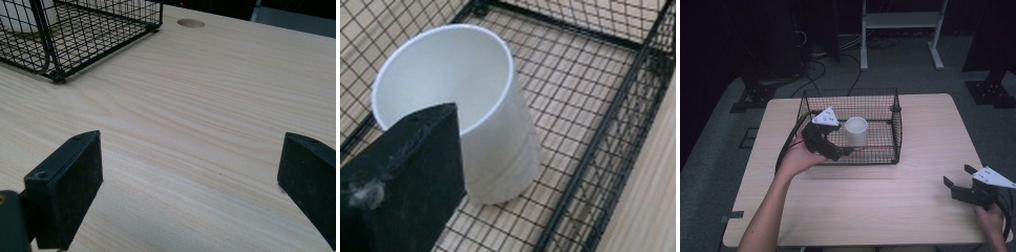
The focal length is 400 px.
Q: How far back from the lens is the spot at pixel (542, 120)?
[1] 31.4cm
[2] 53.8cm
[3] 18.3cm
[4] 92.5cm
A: [1] 31.4cm
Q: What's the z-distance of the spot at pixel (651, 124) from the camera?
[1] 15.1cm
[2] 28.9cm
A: [2] 28.9cm
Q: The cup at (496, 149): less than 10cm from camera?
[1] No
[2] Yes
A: [1] No
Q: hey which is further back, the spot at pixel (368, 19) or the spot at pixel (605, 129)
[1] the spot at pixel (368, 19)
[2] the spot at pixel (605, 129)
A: [1] the spot at pixel (368, 19)
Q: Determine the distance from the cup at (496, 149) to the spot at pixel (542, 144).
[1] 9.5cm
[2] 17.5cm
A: [1] 9.5cm
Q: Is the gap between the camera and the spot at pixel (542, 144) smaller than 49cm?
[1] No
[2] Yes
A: [2] Yes
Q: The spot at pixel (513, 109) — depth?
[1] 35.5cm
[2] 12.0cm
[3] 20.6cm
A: [3] 20.6cm
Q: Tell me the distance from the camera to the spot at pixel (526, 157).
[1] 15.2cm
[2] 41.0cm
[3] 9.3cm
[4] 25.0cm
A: [4] 25.0cm
